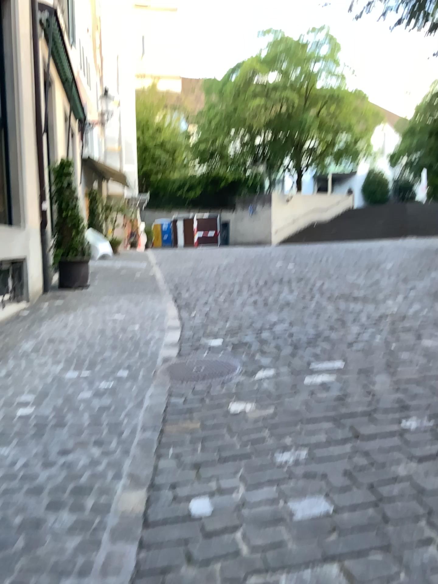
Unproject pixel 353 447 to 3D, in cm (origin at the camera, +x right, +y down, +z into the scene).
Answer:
(76, 90, 270)

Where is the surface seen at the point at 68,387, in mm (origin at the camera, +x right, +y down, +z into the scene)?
(-1142, 780, 3695)

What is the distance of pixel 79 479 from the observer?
242cm

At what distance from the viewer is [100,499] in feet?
7.36

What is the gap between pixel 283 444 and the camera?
2.76 metres

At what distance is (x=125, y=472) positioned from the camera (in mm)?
2500

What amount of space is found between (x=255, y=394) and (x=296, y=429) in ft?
2.16

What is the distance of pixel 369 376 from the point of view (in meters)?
3.82

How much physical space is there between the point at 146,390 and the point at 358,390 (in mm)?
1592

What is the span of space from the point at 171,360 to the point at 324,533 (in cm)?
277

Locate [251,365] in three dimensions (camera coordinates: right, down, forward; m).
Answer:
(0.30, 0.71, 4.36)

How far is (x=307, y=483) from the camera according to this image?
2.34m

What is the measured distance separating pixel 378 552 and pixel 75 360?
3152 mm

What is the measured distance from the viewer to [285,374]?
4035 millimetres

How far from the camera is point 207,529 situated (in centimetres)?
203

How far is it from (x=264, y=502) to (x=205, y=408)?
1205 millimetres

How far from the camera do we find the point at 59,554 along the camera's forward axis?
1879mm
